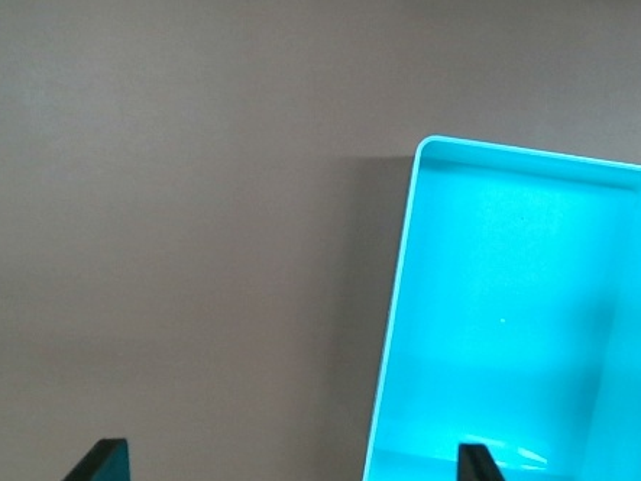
How far from the camera would you say pixel 226,265 is (cm)? Just the number. 56.0
depth check: pixel 207,290 beyond the empty bin at 563,162? Yes
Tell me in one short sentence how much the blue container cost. I can't tell its price from the photo.
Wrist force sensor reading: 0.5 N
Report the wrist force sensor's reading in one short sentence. The wrist force sensor reads 0.5 N.
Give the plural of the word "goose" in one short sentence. The plural of "goose" is "geese".
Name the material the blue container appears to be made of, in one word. Plastic
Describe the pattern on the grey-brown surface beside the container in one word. Plain
Give the 3D distance separating the empty bin at 563,162 and pixel 439,142. (in cm) Just the number. 10.5
